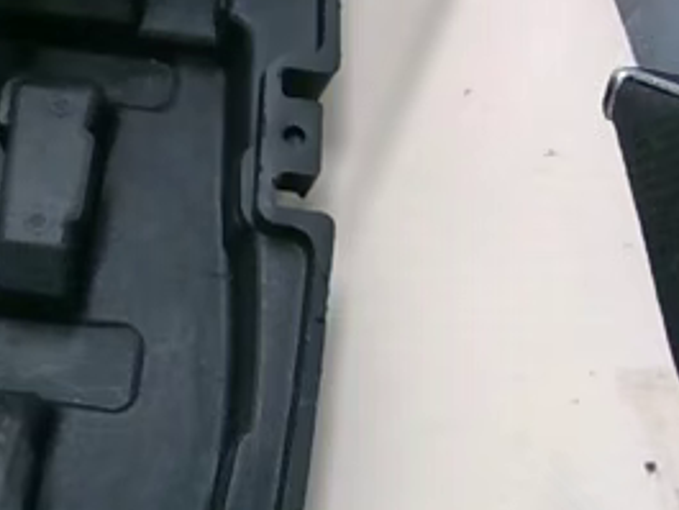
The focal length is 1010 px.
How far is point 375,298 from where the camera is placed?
0.825 feet

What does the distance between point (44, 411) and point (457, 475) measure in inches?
3.64

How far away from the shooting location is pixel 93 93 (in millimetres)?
235

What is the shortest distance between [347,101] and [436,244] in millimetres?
48

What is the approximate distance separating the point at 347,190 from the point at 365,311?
0.110ft

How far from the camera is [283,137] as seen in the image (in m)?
0.229

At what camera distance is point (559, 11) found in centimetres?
30.6

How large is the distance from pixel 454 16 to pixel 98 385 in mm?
154

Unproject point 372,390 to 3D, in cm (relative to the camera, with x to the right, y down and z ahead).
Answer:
(0.7, 3.1, 24.1)

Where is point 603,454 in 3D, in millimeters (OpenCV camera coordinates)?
(59, 45, 244)

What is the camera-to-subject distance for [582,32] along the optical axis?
0.996 feet

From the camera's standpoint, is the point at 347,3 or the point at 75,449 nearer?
the point at 75,449

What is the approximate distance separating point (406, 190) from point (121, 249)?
3.09 inches

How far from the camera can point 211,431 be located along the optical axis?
0.717 ft

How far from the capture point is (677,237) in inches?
3.66

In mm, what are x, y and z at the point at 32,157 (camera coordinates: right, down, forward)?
(-71, -22, 227)

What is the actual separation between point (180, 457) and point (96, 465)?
1.8cm

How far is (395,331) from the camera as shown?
24.9cm

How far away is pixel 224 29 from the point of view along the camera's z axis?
0.820ft
